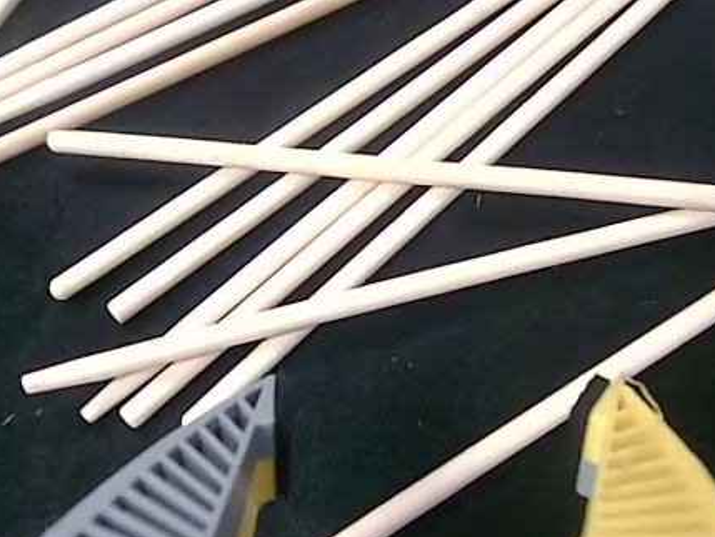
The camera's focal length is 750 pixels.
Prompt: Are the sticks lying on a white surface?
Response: No, the surface under the sticks is black.

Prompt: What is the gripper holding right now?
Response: The gripper isn't holding anything; its fingers are open.

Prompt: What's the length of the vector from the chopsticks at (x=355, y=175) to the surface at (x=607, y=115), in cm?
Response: Approx. 6.2 cm.

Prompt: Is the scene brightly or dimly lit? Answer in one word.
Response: Brightly

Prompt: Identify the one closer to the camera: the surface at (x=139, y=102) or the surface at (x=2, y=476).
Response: The surface at (x=2, y=476).

